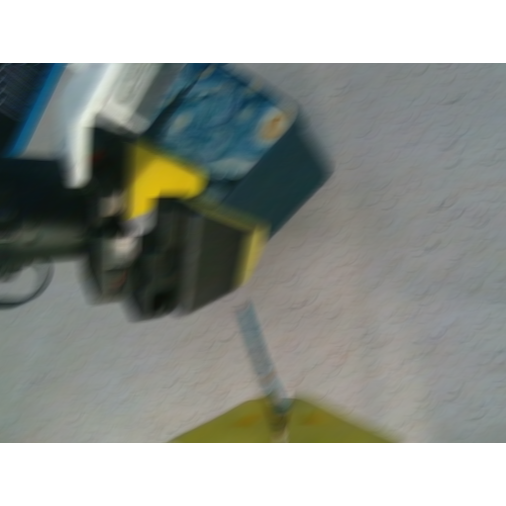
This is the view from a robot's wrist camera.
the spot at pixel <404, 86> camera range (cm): 34.6
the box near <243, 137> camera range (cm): 31.5
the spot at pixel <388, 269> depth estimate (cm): 29.1
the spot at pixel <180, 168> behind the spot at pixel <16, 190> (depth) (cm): 10.6
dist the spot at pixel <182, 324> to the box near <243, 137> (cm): 18.0
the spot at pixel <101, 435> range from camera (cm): 37.7
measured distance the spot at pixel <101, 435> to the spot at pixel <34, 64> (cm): 75.3
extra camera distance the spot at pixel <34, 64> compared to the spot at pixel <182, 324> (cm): 43.7
